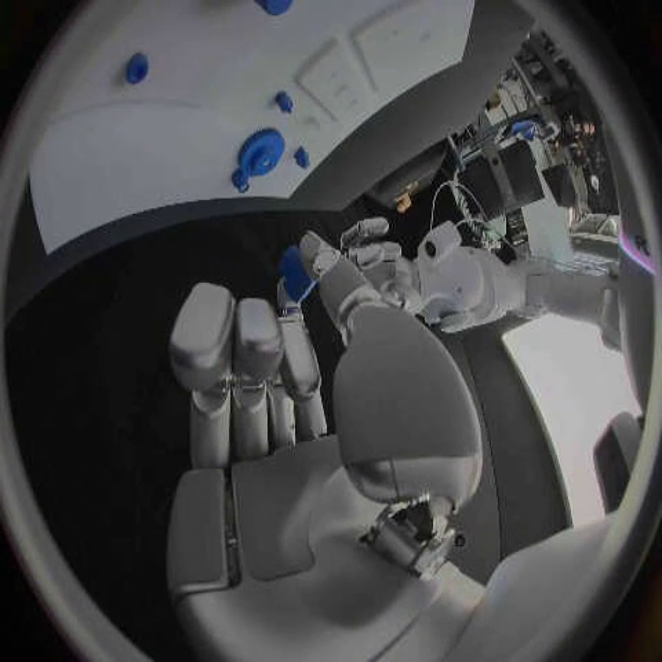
Prompt: Guess how far pixel 271,199 is from the lens. Use centimetres.
Response: ~31.7 cm.

Prompt: At what distance from the camera does pixel 261,134 appear in centimetres?
Response: ~15.7 cm.

Prompt: which one is more distant pixel 203,215 or pixel 269,265
Response: Pixel 269,265.

